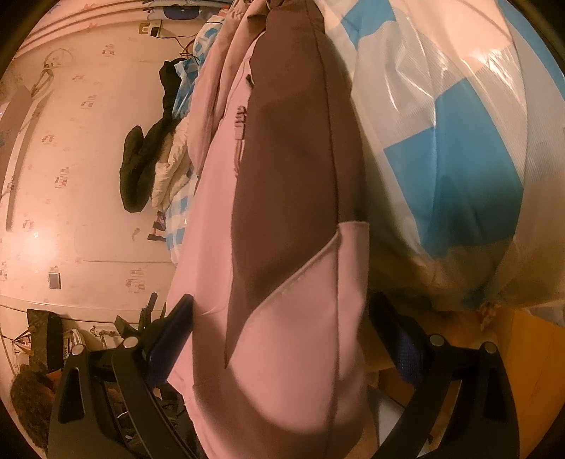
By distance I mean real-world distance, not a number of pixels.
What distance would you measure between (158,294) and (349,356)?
1021 millimetres

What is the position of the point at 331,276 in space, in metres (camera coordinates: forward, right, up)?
(0.068, 0.016, -0.013)

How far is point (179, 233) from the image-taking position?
65.6cm

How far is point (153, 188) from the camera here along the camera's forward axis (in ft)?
2.178

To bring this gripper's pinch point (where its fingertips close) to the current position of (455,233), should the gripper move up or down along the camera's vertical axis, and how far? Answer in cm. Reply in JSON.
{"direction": "up", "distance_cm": 3.7}

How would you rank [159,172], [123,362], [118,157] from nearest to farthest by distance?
[123,362]
[159,172]
[118,157]

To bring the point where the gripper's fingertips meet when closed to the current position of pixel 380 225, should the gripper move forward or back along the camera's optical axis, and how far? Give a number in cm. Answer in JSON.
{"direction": "back", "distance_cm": 3.5}

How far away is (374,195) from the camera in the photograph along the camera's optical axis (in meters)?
0.087

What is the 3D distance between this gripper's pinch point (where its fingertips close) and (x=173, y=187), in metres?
0.697

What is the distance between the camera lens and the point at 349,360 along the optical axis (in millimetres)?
65

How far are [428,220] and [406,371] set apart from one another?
0.200ft

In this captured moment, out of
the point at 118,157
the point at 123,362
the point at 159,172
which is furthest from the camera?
the point at 118,157

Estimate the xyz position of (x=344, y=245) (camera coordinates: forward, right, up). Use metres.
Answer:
(0.069, 0.020, -0.004)

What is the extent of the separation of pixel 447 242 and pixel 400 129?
0.047 m

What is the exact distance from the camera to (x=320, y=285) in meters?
0.068

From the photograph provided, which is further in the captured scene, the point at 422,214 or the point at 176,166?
the point at 176,166

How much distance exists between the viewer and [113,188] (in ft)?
2.612

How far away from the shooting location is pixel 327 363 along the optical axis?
0.209 feet

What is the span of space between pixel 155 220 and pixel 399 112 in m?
1.047

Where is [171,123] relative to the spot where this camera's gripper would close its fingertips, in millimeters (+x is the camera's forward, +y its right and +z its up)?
(576, -449, 486)

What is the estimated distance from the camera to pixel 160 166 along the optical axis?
0.625 m

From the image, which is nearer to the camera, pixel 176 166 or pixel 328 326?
pixel 328 326

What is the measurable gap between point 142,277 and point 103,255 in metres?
0.226

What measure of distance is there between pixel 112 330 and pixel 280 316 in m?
1.096

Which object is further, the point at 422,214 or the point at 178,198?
the point at 178,198

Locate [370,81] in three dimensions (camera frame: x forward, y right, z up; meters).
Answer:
(0.068, 0.037, 0.064)

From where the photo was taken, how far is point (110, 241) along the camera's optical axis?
768 mm
